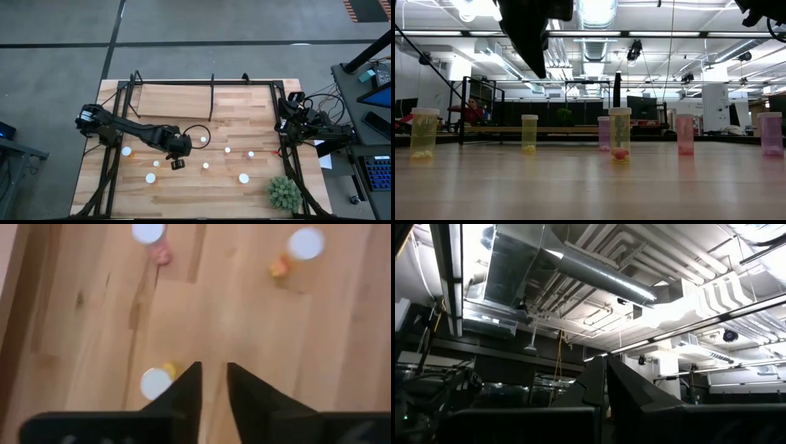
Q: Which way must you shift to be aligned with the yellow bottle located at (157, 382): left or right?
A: To line up with the yellow bottle located at (157, 382), the gripper must shift left.
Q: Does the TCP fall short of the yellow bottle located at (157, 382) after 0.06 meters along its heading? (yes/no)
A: no
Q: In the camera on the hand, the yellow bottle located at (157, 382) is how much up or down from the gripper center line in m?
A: The gripper's vertical error to the yellow bottle located at (157, 382), expressed in its own frame, is 0.037 meters down.
